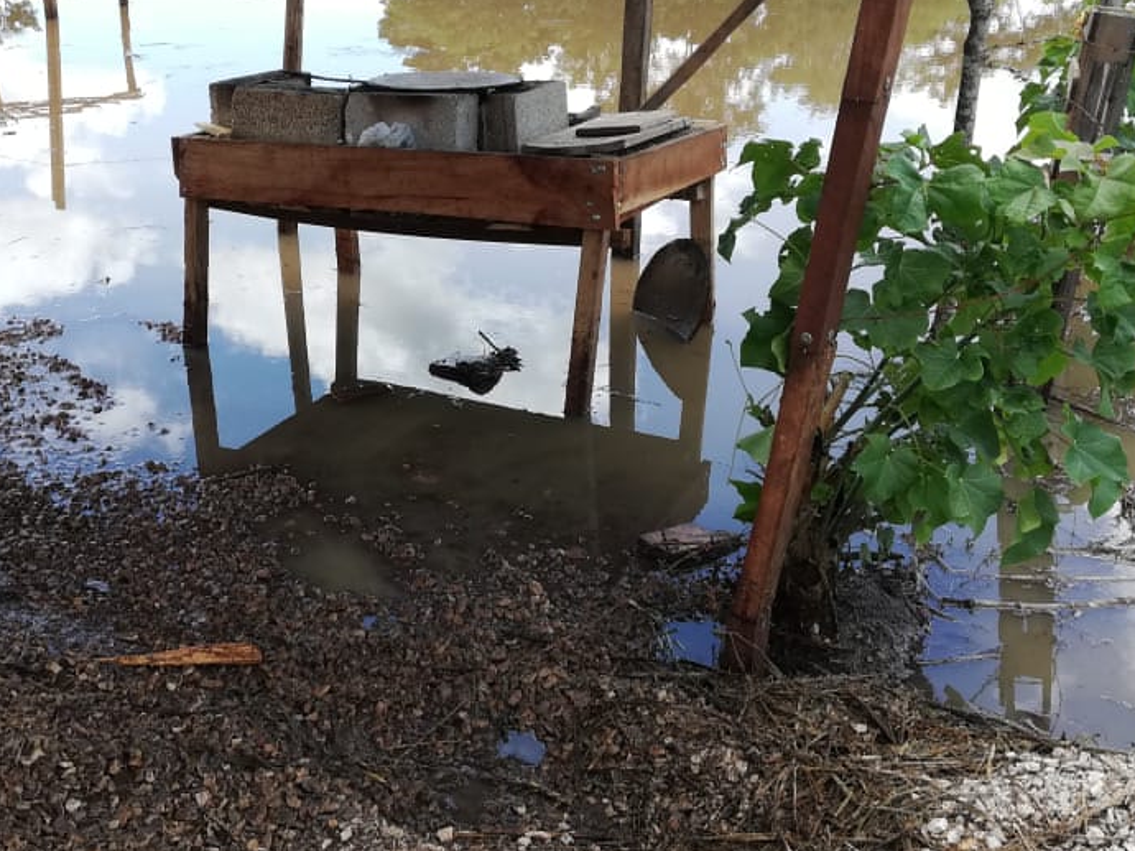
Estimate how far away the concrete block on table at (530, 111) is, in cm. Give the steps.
Opposite edges: (480, 115), (570, 115)
Physical size ≈ 33.8 cm
Apparent size = 570 − 480 = 90 px
Focal length ≈ 1250 px
Distance = focal length × physical size ÷ apparent size = 1250 × 33.8 ÷ 90 = 469.4 cm
